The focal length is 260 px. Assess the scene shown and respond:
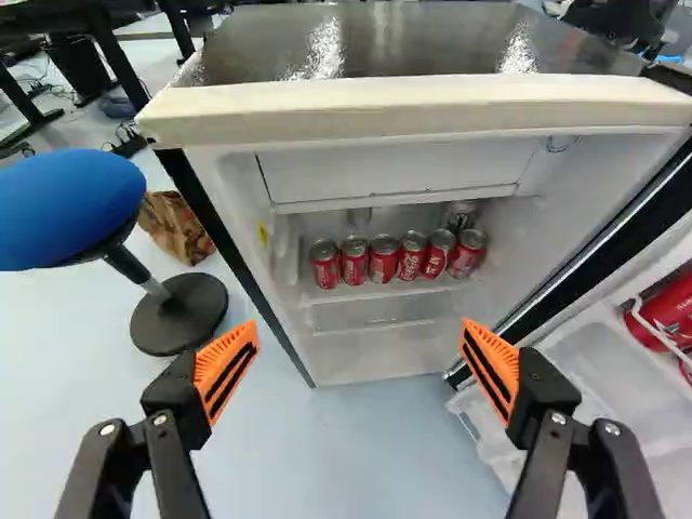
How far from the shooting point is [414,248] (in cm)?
49.1

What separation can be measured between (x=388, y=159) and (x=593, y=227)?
261mm

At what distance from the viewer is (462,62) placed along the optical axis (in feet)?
0.731

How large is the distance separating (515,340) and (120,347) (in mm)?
1167

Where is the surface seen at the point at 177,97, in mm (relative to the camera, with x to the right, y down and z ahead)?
(-125, -120, 178)

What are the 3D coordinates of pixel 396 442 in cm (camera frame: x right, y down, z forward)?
(10.9, 47.6, 70.8)

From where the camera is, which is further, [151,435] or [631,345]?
[631,345]

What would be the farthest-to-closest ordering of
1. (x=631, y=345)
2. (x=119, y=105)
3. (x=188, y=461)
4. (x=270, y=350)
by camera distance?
1. (x=119, y=105)
2. (x=270, y=350)
3. (x=631, y=345)
4. (x=188, y=461)

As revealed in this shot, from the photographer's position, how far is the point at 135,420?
28.86 inches

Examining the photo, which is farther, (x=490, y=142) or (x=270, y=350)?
(x=270, y=350)

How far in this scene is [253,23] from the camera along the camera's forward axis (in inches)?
12.05

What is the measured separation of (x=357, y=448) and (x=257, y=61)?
2.707 feet

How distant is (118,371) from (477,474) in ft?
3.637

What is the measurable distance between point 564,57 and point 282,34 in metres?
0.285

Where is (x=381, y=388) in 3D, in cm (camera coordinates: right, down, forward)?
(7.6, 36.6, 79.3)

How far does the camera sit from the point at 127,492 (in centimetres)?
9.8

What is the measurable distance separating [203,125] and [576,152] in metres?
0.397

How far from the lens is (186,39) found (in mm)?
1671

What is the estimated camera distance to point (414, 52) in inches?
9.35

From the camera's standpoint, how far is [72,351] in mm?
849

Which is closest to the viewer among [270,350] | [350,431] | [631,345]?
[631,345]

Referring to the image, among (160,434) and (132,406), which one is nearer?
(160,434)

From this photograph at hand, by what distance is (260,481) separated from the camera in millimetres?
654
